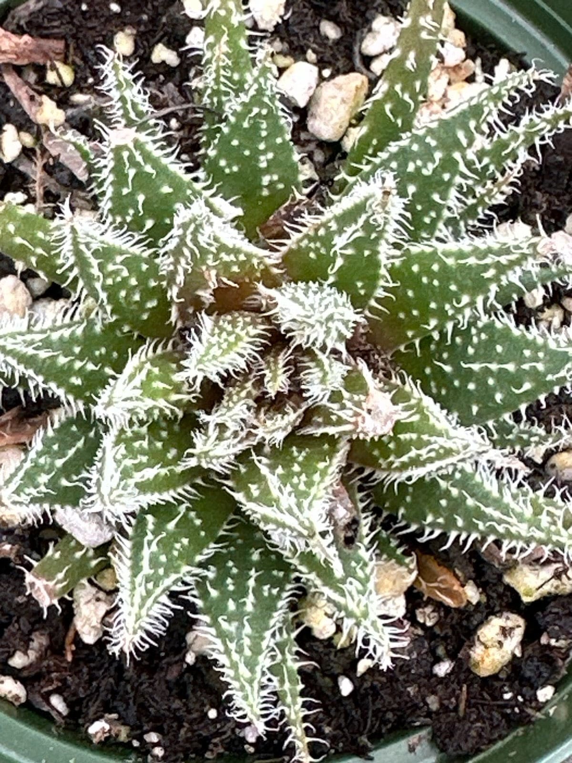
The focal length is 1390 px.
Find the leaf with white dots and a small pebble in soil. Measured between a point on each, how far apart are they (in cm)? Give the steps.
Leaf with white dots: at (243, 616), depth ≈ 14.2 cm
Small pebble in soil: at (336, 105), depth ≈ 16.2 cm
Gap across the image ≈ 5.7 cm
Depth gap = 16.2 − 14.2 = 2.0 cm
Total distance = √(gap across the image² + depth gap²) = √(5.7² + 2.0²) = 6.0 cm
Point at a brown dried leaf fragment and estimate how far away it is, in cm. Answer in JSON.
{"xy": [438, 582], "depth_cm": 16.0}
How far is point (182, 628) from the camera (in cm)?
16.1
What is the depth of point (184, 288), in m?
0.136
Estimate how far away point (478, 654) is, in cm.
16.2
